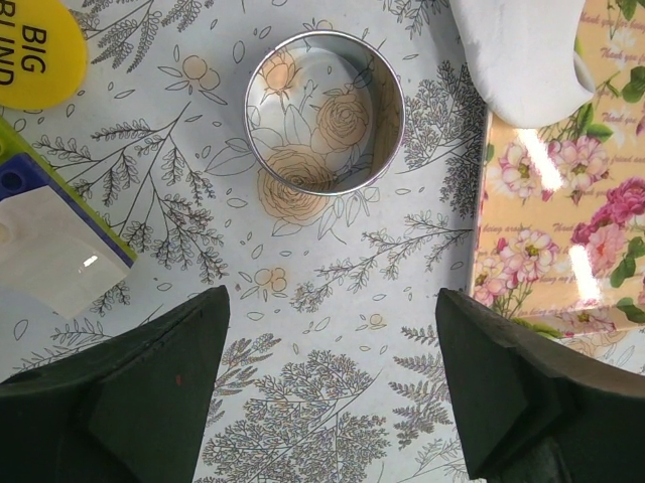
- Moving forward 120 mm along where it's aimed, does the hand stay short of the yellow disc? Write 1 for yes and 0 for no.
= 0
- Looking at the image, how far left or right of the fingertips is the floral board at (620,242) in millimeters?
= right 188
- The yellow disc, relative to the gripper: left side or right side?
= left
